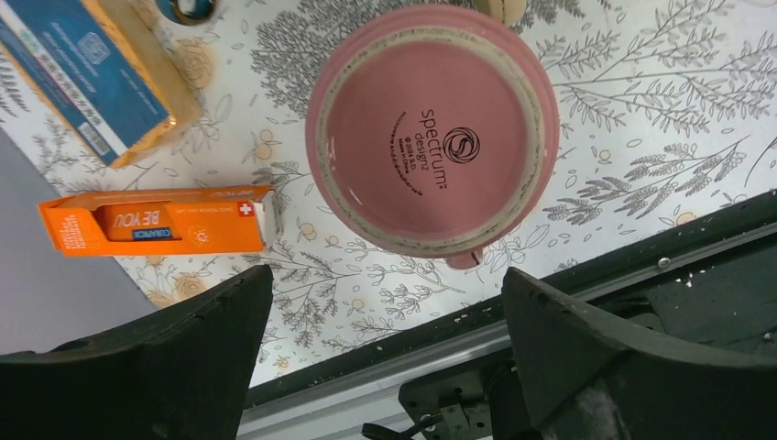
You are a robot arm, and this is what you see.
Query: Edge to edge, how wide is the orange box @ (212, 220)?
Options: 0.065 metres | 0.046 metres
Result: 0.046 metres
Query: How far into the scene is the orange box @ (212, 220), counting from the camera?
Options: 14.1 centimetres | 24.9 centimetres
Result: 24.9 centimetres
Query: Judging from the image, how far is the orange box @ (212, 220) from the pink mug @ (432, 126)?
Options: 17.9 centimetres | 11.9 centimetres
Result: 17.9 centimetres
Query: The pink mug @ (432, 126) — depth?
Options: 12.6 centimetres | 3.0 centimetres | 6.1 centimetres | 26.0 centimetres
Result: 12.6 centimetres
